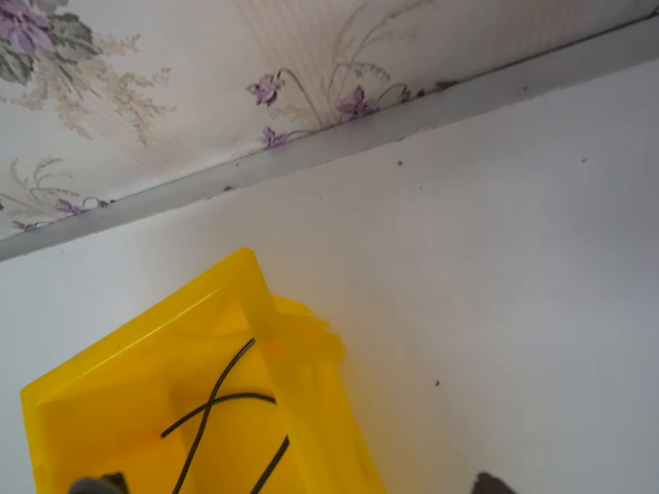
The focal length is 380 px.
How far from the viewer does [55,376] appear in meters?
0.14

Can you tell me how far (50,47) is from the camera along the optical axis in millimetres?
169

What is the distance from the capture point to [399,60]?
21.0 centimetres

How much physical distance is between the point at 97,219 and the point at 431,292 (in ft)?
0.79

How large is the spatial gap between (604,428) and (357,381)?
0.10 m

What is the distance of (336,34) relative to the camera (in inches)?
7.49

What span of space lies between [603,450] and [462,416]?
0.167 ft

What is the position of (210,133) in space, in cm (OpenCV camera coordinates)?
(-7.4, -6.4, 23.5)

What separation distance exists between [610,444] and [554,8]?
181mm

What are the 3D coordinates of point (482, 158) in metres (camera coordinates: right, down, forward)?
(0.072, -0.039, 0.196)

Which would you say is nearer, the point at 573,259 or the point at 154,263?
the point at 573,259

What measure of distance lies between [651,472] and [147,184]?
1.003 feet

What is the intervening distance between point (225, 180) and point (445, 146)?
0.13 meters

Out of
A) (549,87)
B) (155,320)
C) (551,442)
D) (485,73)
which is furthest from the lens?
(485,73)

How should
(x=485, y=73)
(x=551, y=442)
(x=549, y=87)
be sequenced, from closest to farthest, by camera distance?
(x=551, y=442)
(x=549, y=87)
(x=485, y=73)

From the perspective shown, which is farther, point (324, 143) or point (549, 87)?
point (324, 143)

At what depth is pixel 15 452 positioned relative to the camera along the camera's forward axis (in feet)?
0.77

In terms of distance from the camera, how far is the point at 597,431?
0.16 m

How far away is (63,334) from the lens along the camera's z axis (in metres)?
0.24

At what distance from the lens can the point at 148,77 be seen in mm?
193

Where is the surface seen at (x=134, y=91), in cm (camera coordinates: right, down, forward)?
(-10.4, -7.6, 19.9)

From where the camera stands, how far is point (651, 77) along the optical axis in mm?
185
